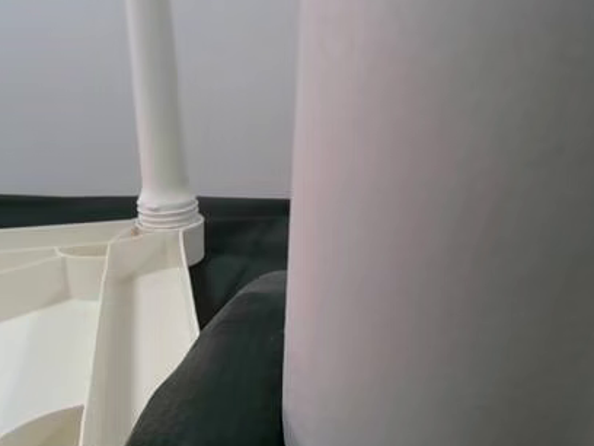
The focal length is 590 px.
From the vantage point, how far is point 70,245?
0.413 m

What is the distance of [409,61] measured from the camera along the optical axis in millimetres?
52

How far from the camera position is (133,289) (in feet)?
1.379

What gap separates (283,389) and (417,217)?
0.075 feet

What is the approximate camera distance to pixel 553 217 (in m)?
0.051

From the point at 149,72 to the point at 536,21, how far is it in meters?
0.399

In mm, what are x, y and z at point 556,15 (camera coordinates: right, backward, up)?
(21, -46, 17)

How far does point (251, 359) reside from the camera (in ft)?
0.206

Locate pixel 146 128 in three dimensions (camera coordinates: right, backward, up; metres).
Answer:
(-0.105, -0.429, 0.066)

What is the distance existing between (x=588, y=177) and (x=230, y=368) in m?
0.040

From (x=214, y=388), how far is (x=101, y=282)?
37.4 centimetres

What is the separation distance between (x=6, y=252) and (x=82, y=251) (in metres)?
0.044

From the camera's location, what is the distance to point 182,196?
447mm

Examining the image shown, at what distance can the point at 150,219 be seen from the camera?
441 mm

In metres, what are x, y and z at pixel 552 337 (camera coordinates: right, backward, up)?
(0.025, -0.055, -0.011)

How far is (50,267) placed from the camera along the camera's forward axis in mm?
401

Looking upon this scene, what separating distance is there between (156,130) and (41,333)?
0.509 feet

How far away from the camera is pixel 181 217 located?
0.444 meters
